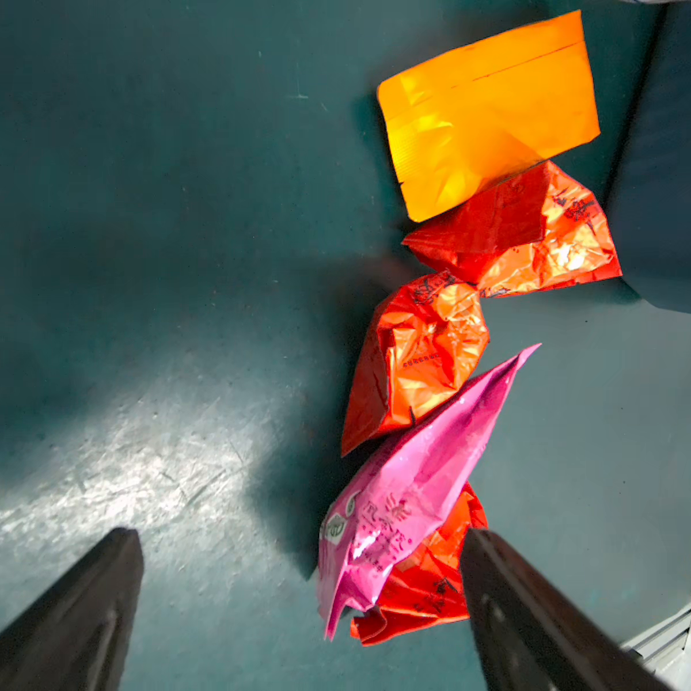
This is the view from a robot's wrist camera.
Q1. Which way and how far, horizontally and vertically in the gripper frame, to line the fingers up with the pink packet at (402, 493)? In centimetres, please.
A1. Right: 3.8 cm, down: 3.1 cm.

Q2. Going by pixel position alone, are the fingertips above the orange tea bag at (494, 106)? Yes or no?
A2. No.

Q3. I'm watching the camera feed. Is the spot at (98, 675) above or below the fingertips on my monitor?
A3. Below.

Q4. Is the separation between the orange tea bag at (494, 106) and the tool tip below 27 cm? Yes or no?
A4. Yes.

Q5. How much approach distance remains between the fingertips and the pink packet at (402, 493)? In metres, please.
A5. 0.047 m.

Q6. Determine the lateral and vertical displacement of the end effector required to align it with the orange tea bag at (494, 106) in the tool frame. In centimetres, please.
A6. Right: 8.1 cm, up: 9.6 cm.

